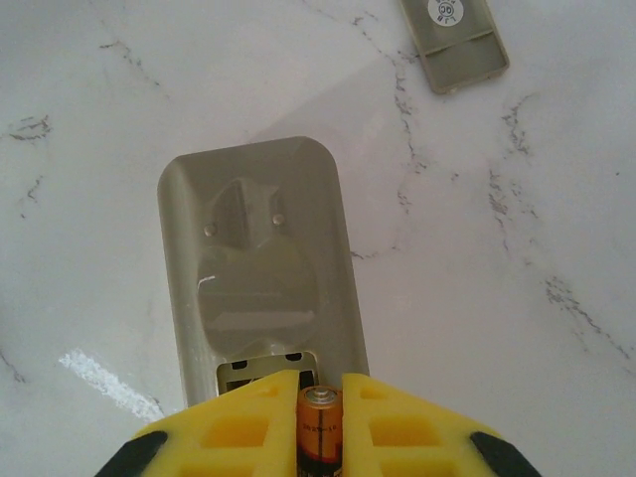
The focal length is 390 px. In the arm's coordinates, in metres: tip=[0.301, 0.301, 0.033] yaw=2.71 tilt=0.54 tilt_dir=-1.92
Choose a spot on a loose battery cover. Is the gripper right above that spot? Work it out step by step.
Loose battery cover: at (454, 35)
Where the gripper would land: (320, 392)
Error right in the picture ≈ 0.039 m
Error up in the picture ≈ 0.101 m
Picture right, in the arm's axes = (cos(yaw), sin(yaw)) = (cos(2.71), sin(2.71)) = (-0.908, 0.418)
Picture up, in the arm's axes = (-sin(yaw), cos(yaw)) = (-0.418, -0.908)
Move = error right × picture right + error up × picture up = 0.039 × (-0.908, 0.418) + 0.101 × (-0.418, -0.908) = (-0.078, -0.075) m
Target = tip + move = (0.301, 0.301) + (-0.078, -0.075) = (0.223, 0.226) m
Distance to move = √((-0.078)² + (-0.075)²) = 0.108 m
Lined up (within 0.02 m)? 0.108 ≥ 0.02, so no
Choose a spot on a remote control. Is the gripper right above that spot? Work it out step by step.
Remote control: at (258, 258)
Where the gripper would land: (320, 392)
Error right in the picture ≈ -0.015 m
Error up in the picture ≈ 0.032 m
Picture right, in the arm's axes = (cos(yaw), sin(yaw)) = (cos(2.71), sin(2.71)) = (-0.908, 0.418)
Picture up, in the arm's axes = (-sin(yaw), cos(yaw)) = (-0.418, -0.908)
Move = error right × picture right + error up × picture up = -0.015 × (-0.908, 0.418) + 0.032 × (-0.418, -0.908) = (0.000, -0.035) m
Target = tip + move = (0.301, 0.301) + (0.000, -0.035) = (0.301, 0.266) m
Distance to move = √(0.000² + (-0.035)²) = 0.035 m
Lined up (within 0.02 m)? 0.035 ≥ 0.02, so no
